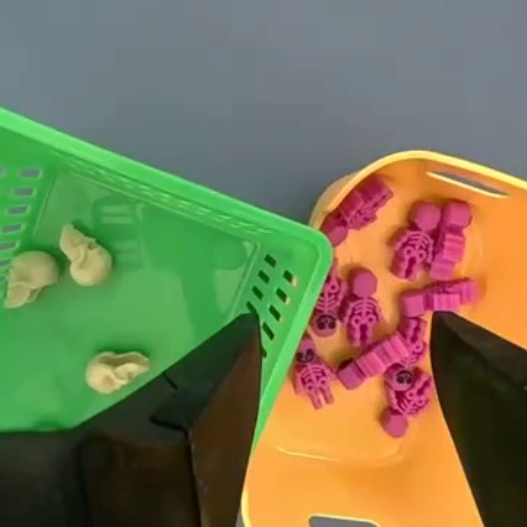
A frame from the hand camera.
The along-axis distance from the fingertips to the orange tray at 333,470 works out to 7.9cm.
